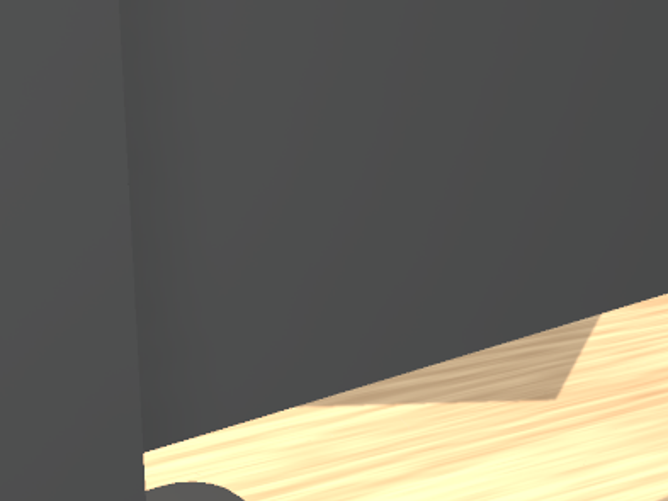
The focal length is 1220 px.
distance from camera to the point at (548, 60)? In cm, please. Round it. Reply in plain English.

Estimated at 44 centimeters.

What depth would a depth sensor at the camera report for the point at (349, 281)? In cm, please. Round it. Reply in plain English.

Estimated at 42 centimeters.

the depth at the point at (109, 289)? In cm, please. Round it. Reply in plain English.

It's 33 centimeters away.

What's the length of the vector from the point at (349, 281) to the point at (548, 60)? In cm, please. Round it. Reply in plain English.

My estimate is 11 centimeters.

